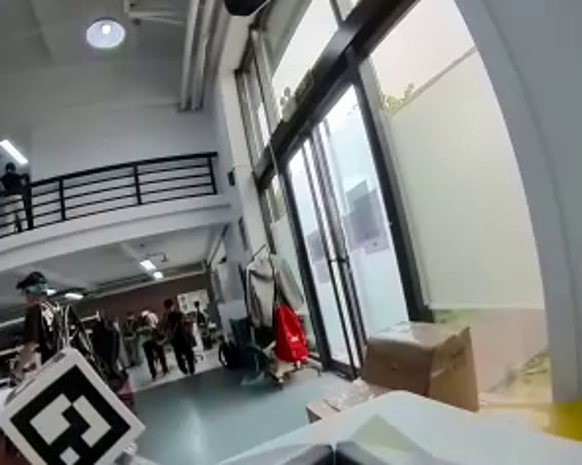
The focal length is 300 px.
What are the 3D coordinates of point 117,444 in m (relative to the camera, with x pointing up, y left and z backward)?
(-0.118, 0.108, -0.137)

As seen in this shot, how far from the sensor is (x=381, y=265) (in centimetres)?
200.2

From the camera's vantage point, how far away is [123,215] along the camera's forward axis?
14.874 feet

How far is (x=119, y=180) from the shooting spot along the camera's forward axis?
15.414 ft

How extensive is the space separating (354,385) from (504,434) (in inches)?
43.27

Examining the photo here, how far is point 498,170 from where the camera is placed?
45.29 inches

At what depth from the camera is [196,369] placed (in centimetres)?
468.0

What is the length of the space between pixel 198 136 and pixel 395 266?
178.81 inches

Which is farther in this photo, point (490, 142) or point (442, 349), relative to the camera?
point (490, 142)

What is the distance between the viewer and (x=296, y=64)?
298.4 centimetres

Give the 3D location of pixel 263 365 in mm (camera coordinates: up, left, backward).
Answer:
(-1471, 337, -3105)

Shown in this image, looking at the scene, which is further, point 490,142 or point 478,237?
point 478,237

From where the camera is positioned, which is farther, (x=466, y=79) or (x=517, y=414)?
(x=466, y=79)

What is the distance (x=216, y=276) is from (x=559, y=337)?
16.270 ft

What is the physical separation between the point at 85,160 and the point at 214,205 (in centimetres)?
229.0

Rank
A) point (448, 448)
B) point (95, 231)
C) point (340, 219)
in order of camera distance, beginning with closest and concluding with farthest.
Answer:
point (448, 448) → point (340, 219) → point (95, 231)

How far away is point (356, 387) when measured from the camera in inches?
51.58

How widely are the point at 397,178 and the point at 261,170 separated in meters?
2.323

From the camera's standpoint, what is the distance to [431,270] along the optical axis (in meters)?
1.602

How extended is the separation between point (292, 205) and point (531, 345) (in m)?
2.535

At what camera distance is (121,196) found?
4.655 meters

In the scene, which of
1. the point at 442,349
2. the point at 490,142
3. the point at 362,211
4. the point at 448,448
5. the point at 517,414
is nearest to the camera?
the point at 448,448

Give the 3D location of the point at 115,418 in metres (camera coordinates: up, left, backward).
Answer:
(-0.106, 0.111, -0.147)
